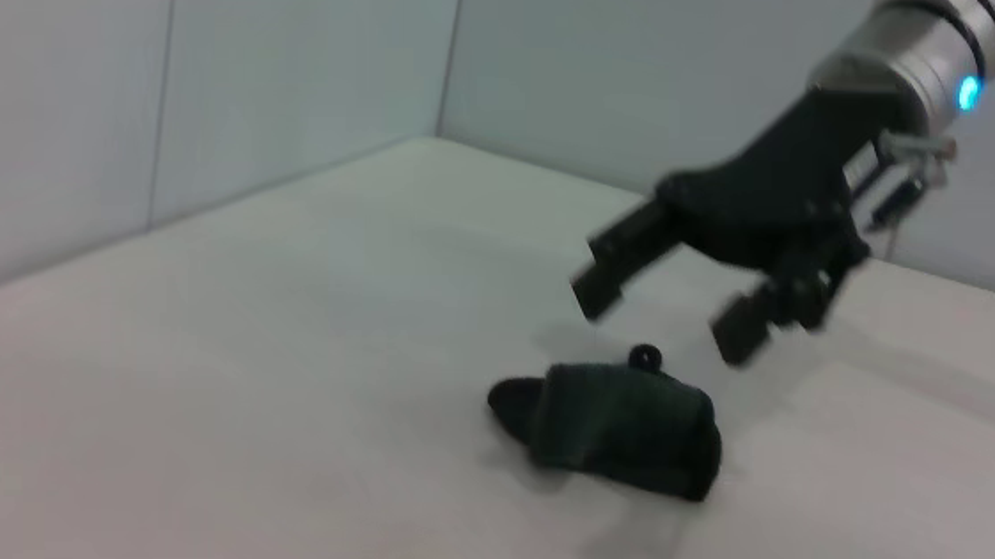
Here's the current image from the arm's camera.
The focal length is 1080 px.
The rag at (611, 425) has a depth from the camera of 18 inches.
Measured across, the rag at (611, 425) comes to 2 inches.
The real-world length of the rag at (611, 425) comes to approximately 4 inches.
